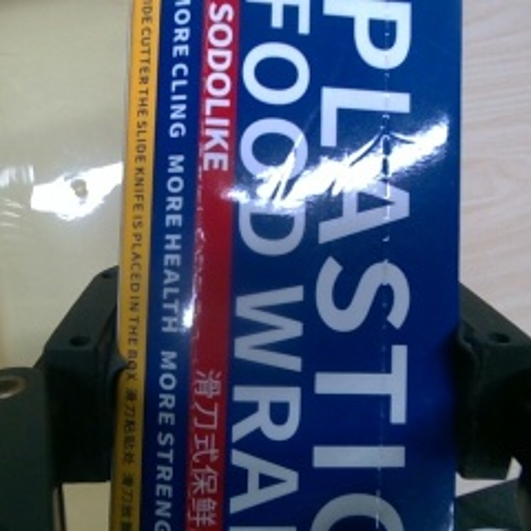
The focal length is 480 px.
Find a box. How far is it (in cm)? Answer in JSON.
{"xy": [290, 251], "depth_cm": 7.7}
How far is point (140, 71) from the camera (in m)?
0.078
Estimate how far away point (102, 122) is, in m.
0.335
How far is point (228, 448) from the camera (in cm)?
7.5
